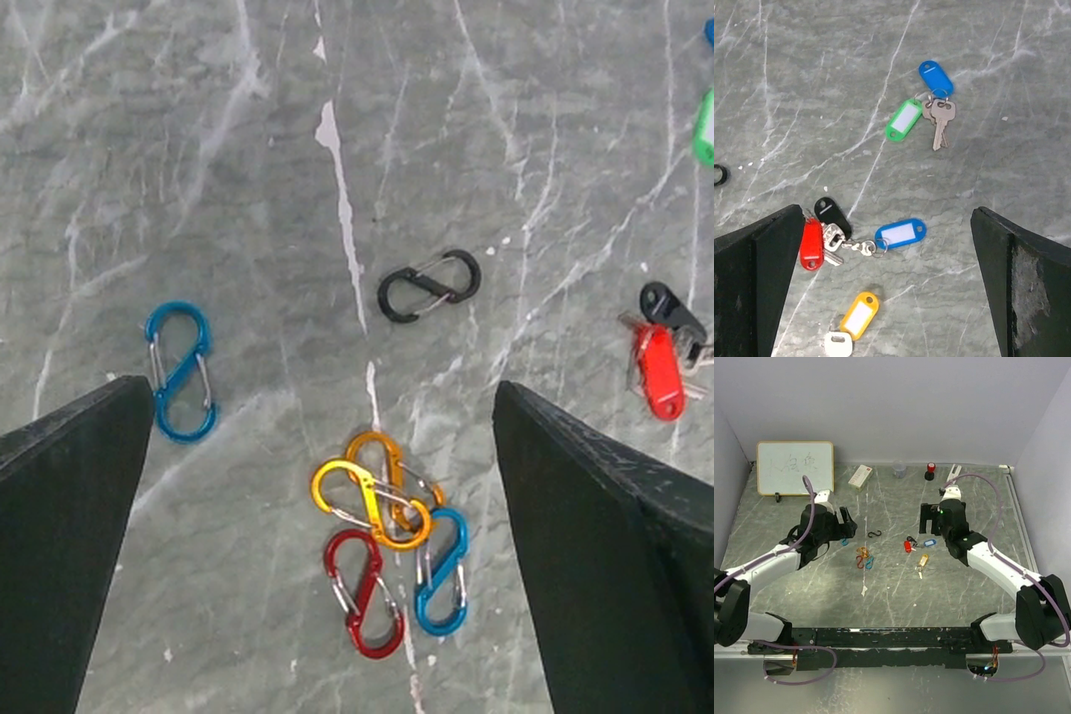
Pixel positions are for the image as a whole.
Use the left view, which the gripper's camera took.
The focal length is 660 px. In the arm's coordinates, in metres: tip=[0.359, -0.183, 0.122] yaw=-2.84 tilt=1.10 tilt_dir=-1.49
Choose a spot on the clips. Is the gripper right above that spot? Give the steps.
Clips: at (382, 498)
Spot straight below the gripper: (239, 413)
Offset right in the picture ≈ 0.060 m
Offset up in the picture ≈ -0.033 m
Picture right, in the arm's axes = (cos(yaw), sin(yaw)) = (cos(-2.84), sin(-2.84)) = (-0.955, -0.297)
Picture up, in the arm's axes = (-sin(yaw), cos(yaw)) = (0.297, -0.955)
Move = offset right × picture right + offset up × picture up = 0.060 × (-0.955, -0.297) + (-0.033) × (0.297, -0.955) = (-0.067, 0.014) m
Goal = tip + move = (0.359, -0.183) + (-0.067, 0.014) = (0.292, -0.169) m
Length of the move = √((-0.067)² + 0.014²) = 0.068 m
Lined up (within 0.02 m)? 0.068 ≥ 0.02, so no
